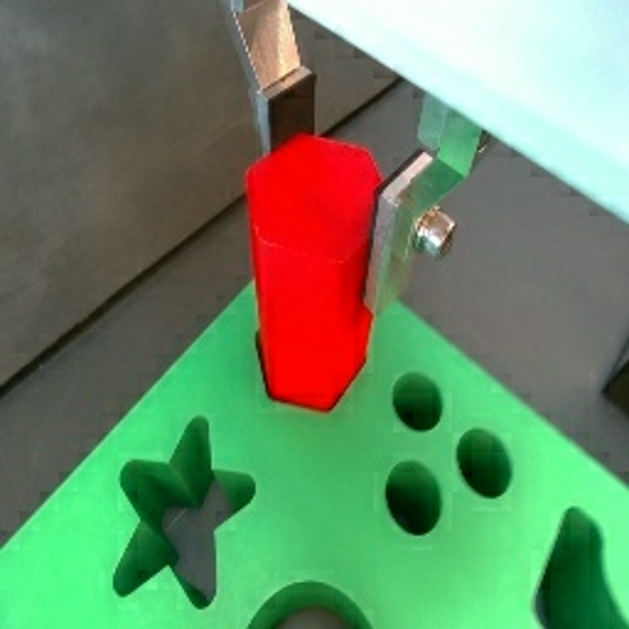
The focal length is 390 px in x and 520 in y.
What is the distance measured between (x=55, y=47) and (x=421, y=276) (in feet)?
0.848

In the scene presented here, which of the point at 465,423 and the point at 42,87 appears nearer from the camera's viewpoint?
the point at 465,423

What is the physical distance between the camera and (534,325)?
0.243 metres

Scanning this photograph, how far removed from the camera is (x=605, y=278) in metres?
0.258

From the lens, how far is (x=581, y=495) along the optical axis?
145 millimetres

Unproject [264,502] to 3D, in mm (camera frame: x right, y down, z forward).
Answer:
(-17, 54, 149)

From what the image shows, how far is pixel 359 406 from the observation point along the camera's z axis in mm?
167

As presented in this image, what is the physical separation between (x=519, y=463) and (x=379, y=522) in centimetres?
6.0

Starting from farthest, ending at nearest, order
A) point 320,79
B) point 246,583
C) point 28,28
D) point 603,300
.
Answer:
point 320,79, point 603,300, point 28,28, point 246,583

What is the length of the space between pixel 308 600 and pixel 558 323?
202mm

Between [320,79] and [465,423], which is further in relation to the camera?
[320,79]

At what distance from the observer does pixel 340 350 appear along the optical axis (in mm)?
142

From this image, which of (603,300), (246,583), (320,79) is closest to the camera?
(246,583)

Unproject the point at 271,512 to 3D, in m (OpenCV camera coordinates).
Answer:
(-0.014, 0.056, 0.147)

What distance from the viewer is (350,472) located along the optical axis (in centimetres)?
15.3

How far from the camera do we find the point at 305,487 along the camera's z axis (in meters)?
0.151

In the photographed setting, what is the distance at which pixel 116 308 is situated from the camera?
263 mm

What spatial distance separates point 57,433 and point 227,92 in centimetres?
21.0

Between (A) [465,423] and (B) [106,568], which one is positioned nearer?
(B) [106,568]

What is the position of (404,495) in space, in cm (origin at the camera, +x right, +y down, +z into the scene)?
(4.3, 5.9, 16.9)

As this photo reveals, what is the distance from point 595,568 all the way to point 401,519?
0.238ft

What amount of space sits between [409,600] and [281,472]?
5.7 centimetres

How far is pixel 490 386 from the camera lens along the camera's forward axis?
0.554 ft
